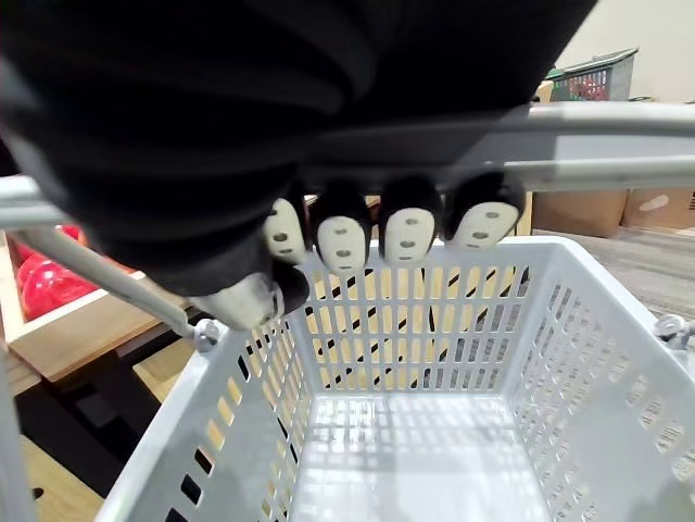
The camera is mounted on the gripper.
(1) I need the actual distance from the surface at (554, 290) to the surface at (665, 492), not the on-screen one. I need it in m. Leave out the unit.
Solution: 0.153
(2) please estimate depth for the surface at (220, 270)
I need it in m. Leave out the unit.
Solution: 0.067
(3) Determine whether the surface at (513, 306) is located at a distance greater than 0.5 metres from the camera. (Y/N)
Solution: N
